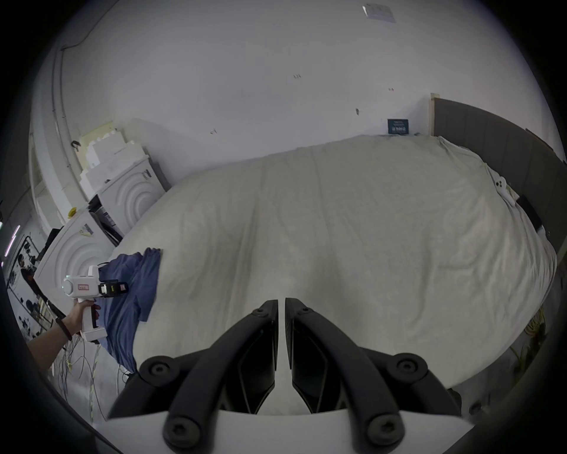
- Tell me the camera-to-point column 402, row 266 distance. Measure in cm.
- about 26.8 cm
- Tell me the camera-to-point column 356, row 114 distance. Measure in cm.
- about 86.8 cm
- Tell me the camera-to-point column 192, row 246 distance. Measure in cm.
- about 45.9 cm
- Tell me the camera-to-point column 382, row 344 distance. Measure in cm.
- about 18.7 cm
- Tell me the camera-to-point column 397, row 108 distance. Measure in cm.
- about 77.7 cm
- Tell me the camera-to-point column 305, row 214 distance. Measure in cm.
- about 44.6 cm
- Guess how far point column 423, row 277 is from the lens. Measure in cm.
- about 23.6 cm
